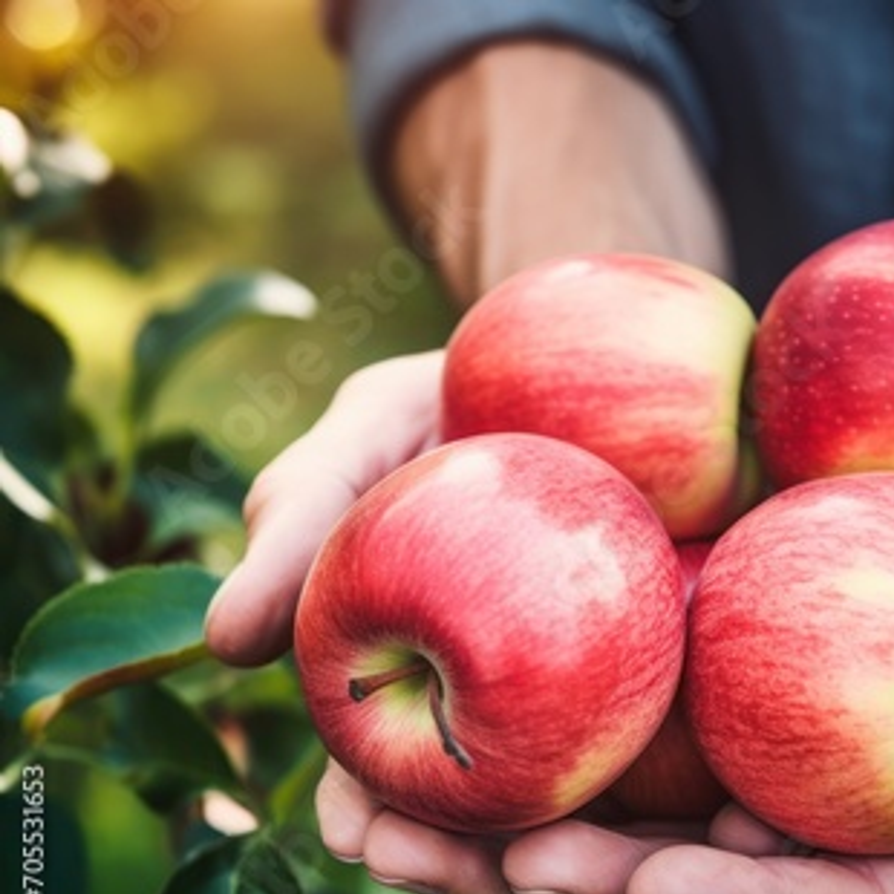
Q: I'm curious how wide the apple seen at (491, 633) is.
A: 76 millimeters.
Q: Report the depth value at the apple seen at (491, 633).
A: 452 millimeters.
